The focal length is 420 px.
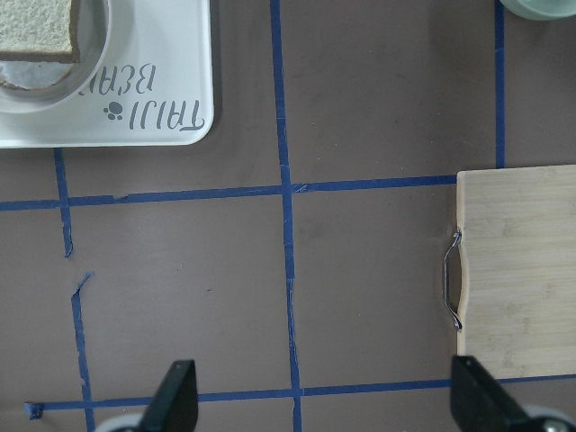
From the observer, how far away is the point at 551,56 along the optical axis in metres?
0.445

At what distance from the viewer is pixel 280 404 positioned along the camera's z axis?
490 mm

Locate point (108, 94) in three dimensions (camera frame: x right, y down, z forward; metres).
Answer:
(-0.193, -0.129, 0.444)

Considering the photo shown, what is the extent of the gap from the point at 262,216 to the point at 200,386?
0.212 m

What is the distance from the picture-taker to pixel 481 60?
0.445m

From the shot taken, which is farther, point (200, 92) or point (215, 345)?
point (215, 345)

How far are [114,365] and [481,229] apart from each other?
1.437ft

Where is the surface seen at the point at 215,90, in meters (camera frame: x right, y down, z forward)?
(-0.079, -0.134, 0.446)

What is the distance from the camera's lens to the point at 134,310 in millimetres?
472

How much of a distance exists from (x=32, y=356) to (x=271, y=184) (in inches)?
13.24

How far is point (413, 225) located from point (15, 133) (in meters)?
0.443

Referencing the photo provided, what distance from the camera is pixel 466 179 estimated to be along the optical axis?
1.462ft

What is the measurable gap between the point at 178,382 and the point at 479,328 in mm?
422

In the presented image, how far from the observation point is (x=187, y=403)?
0.133m

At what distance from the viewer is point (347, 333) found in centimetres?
48.0

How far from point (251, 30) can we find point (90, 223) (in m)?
0.271

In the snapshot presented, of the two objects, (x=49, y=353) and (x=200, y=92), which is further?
(x=49, y=353)

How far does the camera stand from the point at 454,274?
0.471 meters

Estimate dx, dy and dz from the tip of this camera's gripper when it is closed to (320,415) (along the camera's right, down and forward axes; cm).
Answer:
(2.5, 17.7, 33.2)

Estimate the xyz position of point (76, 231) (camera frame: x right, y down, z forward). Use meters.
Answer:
(-0.235, 0.017, 0.459)

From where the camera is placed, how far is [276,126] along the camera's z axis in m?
0.451

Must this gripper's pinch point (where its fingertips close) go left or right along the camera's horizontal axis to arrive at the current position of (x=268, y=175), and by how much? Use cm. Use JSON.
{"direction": "left", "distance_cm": 3.5}

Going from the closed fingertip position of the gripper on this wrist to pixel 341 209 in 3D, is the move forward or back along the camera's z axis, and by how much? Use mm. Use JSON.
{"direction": "forward", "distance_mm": 303}

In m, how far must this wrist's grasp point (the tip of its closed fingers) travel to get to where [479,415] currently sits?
0.058
